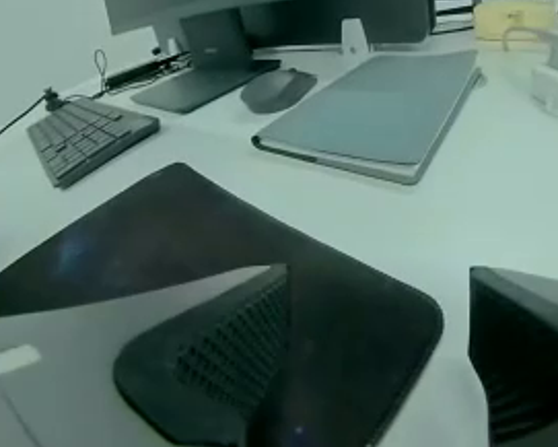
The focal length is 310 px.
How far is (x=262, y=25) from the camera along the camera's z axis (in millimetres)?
528

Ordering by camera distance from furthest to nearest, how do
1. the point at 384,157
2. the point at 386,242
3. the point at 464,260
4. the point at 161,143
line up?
1. the point at 161,143
2. the point at 384,157
3. the point at 386,242
4. the point at 464,260

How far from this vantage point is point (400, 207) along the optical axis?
0.552ft

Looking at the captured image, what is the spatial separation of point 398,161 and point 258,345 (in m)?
0.136

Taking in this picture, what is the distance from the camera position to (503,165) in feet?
0.520

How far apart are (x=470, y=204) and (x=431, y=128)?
7.0 centimetres

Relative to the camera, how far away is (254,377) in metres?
0.093

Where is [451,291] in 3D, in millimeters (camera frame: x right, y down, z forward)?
(71, 33, 123)

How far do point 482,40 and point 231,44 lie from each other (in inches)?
15.46

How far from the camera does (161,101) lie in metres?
0.445

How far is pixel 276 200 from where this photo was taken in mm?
207

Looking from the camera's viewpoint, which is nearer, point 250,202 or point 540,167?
point 540,167

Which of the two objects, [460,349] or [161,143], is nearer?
[460,349]

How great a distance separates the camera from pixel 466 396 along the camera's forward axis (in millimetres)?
95

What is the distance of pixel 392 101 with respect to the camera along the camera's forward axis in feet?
0.772

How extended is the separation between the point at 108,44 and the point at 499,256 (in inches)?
71.22

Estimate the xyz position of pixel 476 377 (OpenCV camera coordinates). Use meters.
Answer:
(0.064, 0.060, 0.097)

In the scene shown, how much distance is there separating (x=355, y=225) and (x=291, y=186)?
6.1cm

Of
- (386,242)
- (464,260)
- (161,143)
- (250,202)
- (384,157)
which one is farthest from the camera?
(161,143)

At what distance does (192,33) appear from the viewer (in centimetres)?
48.4

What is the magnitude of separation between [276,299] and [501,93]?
0.268m

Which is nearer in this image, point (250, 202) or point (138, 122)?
point (250, 202)

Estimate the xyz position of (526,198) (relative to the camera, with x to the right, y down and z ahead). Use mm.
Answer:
(132, -5, 136)
